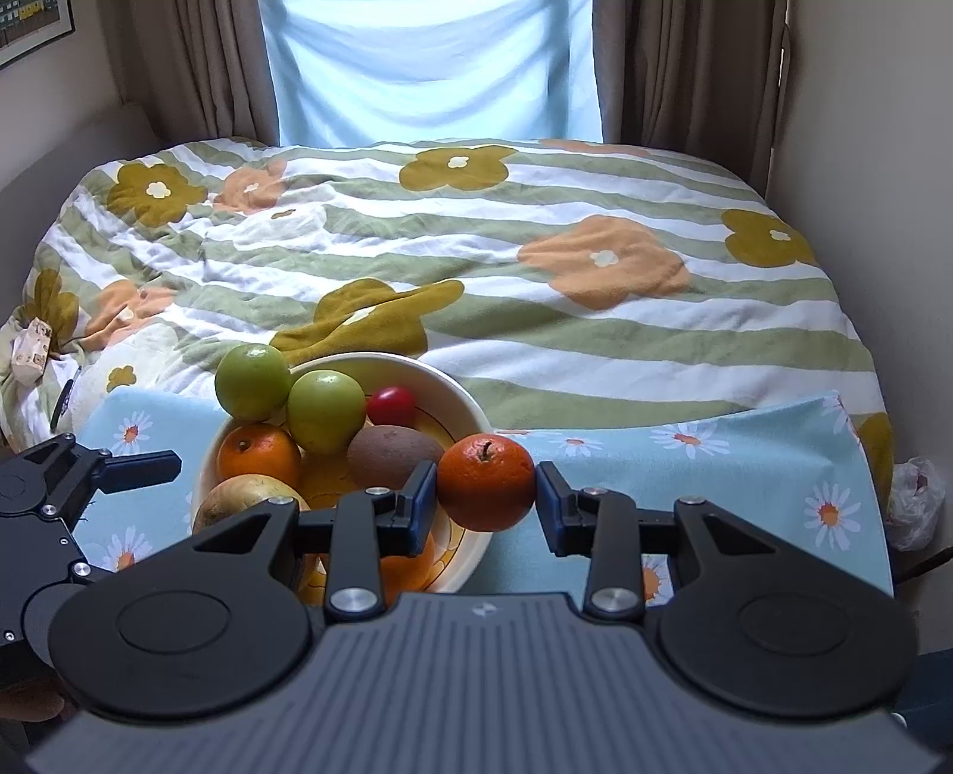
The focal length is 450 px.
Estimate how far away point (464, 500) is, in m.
0.130
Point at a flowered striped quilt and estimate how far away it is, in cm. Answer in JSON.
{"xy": [581, 283], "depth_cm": 67.9}
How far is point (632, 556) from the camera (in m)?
0.069
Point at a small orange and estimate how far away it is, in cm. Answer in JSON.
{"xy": [259, 447], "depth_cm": 24.8}
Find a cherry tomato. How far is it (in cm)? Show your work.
Position in the image: (392, 404)
Opposite edges: (367, 403), (415, 407)
Size in the image = √((415 - 367)² + (407 - 403)²) = 48 px
Real size ≈ 3.2 cm
Distance from the camera = focal length · real size / size in the image = 450 · 3.2 / 48 = 30.0 cm
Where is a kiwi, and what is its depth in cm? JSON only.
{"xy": [385, 455], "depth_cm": 25.2}
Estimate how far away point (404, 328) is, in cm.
62.3
